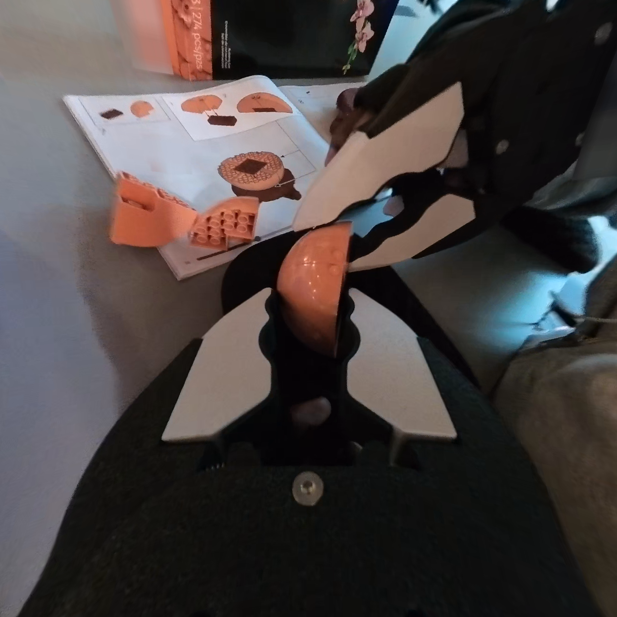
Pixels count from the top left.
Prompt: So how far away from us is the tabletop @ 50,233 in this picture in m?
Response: Around 0.150 m

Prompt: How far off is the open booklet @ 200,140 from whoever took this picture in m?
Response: Around 0.218 m

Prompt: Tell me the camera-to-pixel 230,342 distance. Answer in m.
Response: Around 0.092 m

